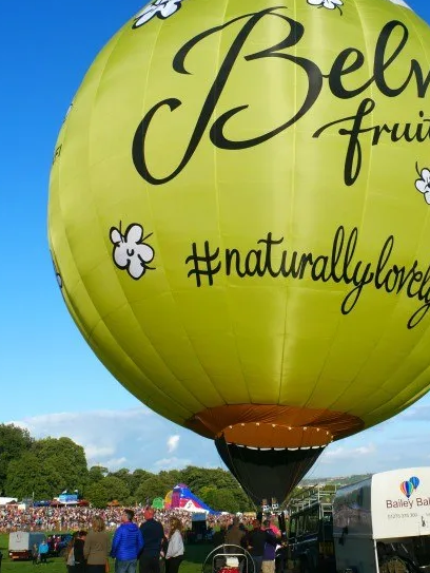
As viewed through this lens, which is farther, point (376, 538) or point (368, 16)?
point (368, 16)

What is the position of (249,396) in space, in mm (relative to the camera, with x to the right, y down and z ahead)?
(735, 2313, 15391)

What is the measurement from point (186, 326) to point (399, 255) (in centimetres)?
462

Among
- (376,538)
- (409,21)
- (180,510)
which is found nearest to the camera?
(376,538)

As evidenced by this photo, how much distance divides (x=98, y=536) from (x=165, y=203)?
6511 mm

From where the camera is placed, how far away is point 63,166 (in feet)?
57.2

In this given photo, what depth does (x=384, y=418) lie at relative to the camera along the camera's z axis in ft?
59.4

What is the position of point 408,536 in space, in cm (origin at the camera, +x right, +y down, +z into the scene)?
(293, 376, 1093)

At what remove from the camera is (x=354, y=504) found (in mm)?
12125

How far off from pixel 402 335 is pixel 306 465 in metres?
3.77

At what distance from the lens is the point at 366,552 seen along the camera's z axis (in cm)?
1118

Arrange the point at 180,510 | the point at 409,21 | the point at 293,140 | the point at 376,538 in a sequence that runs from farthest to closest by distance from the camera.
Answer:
1. the point at 180,510
2. the point at 409,21
3. the point at 293,140
4. the point at 376,538

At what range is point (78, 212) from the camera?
1653 cm

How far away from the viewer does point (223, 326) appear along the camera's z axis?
14596 millimetres

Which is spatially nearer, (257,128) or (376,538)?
(376,538)

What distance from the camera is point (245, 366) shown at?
1488 centimetres

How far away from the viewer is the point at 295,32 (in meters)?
14.7

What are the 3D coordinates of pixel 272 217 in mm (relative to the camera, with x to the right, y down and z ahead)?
(1114, -1333, 13831)

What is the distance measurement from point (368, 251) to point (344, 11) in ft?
18.0

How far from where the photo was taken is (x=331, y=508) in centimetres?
1500

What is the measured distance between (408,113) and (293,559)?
32.6ft

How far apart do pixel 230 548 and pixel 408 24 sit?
12197mm
